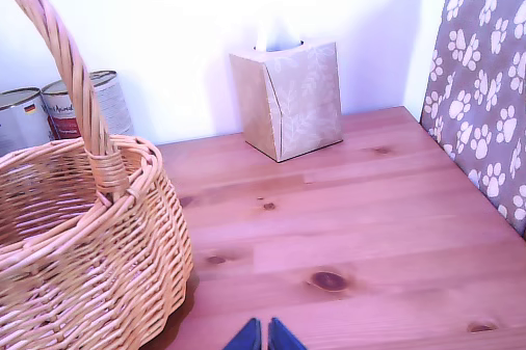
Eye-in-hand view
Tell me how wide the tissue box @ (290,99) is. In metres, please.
about 0.135 metres

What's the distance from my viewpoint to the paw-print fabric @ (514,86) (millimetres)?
about 401 millimetres

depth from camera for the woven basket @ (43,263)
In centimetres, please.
about 24.0 centimetres

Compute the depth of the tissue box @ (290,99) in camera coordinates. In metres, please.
about 0.560 metres

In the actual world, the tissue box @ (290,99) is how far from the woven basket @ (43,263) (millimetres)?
about 394 millimetres

